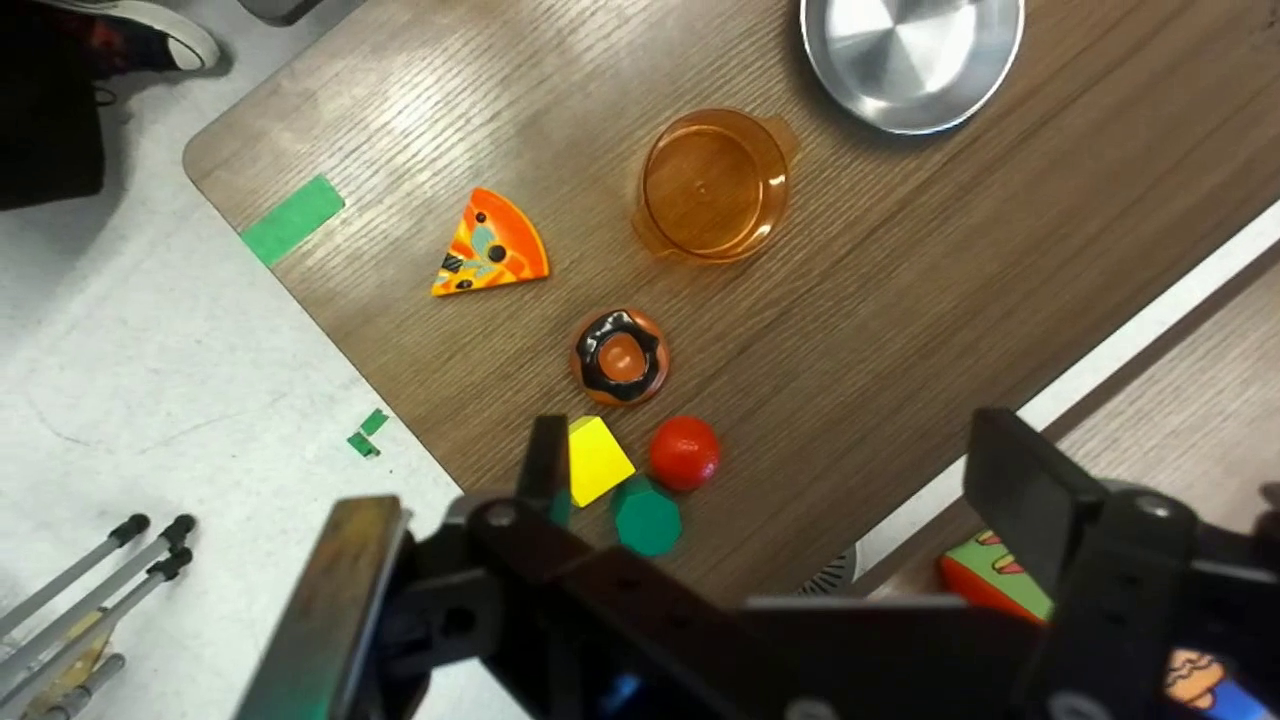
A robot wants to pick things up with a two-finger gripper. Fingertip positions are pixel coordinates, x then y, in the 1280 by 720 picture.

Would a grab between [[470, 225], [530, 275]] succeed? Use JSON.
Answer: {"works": false, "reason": "too_narrow"}

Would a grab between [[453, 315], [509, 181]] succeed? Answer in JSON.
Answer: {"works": true}

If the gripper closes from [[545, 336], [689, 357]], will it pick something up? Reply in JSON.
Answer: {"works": true}

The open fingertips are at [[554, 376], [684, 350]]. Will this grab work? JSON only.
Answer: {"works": true}

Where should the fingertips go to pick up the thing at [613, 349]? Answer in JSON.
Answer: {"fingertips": [[599, 298], [635, 412]]}

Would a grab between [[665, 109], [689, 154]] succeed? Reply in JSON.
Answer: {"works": true}

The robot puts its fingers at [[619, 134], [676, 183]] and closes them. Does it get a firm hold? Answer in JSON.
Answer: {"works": true}

